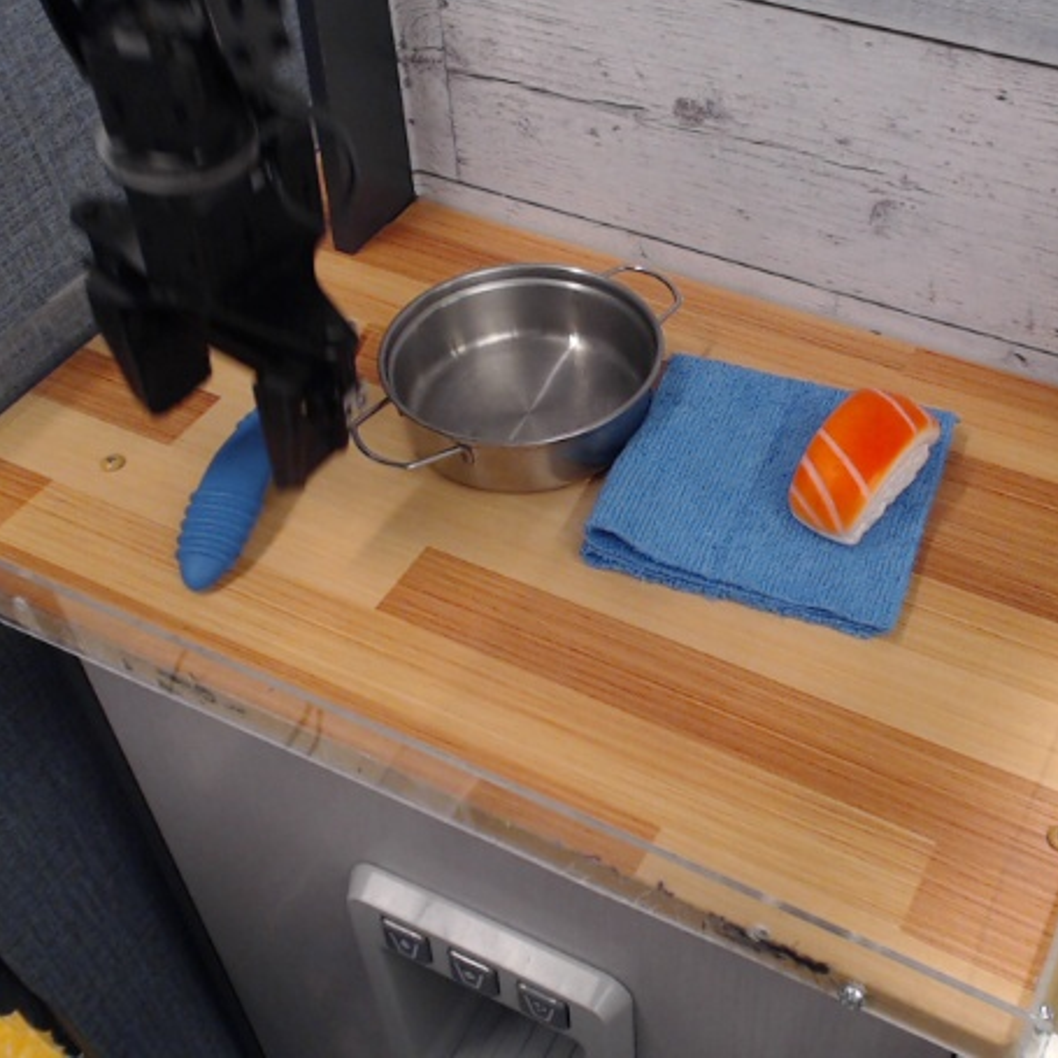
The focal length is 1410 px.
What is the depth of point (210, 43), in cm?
34.4
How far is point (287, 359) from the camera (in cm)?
39.7
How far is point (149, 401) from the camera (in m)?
0.45
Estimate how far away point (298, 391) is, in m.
0.40
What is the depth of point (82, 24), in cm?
33.7
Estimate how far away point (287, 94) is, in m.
0.39
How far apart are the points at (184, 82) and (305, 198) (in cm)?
6.4
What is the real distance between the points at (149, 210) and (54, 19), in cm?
5.5
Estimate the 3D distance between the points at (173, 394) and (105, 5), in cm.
14.2
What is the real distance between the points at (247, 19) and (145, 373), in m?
0.14
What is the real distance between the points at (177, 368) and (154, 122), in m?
0.12
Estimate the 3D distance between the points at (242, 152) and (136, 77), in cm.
3.2
